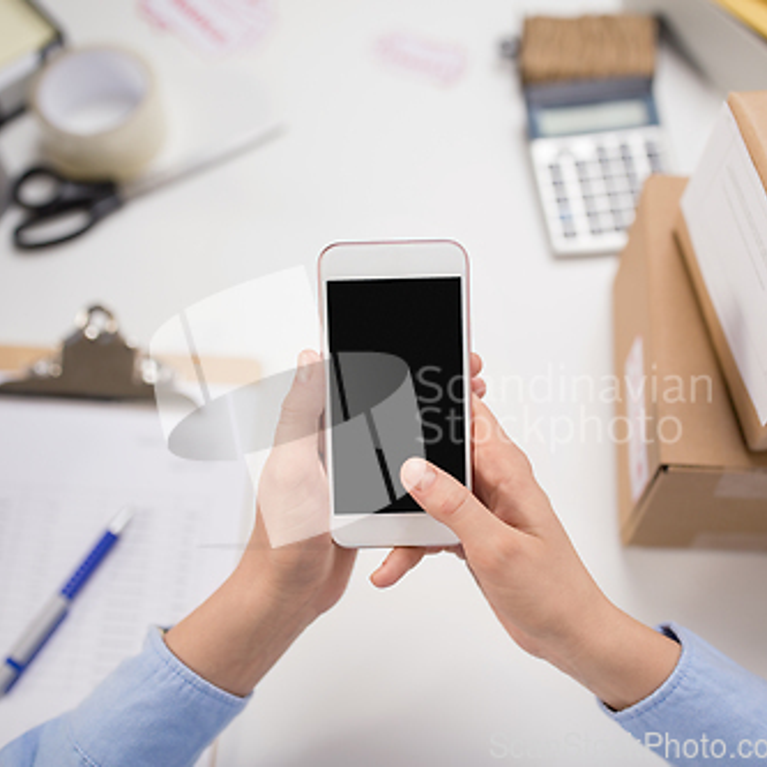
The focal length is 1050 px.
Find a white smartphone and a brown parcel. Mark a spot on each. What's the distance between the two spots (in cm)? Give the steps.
White smartphone: pixel (395, 383), depth ≈ 51.9 cm
Brown parcel: pixel (708, 427), depth ≈ 58.9 cm
Gap across the image ≈ 17.7 cm
Depth gap = 58.9 − 51.9 = 7.0 cm
Straight-line distance = √(gap across the image² + depth gap²) = √(17.7² + 7.0²) = 19.0 cm
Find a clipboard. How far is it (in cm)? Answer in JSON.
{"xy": [97, 365], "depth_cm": 71.0}
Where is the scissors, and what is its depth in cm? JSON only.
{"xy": [102, 196], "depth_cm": 77.5}
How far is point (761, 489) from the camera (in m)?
0.595
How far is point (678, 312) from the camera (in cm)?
62.6
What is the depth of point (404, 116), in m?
0.805
